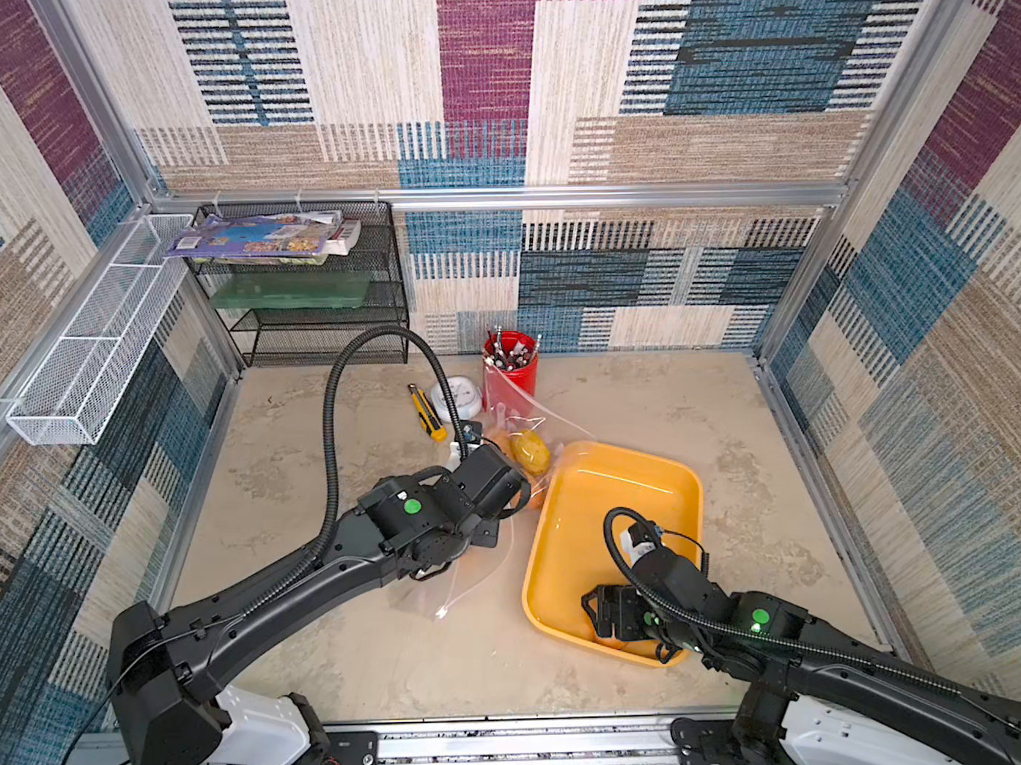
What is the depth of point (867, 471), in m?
0.965
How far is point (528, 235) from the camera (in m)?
1.046
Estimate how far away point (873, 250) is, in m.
0.930
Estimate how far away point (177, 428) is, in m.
1.049
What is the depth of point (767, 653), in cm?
53.5
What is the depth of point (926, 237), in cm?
81.7
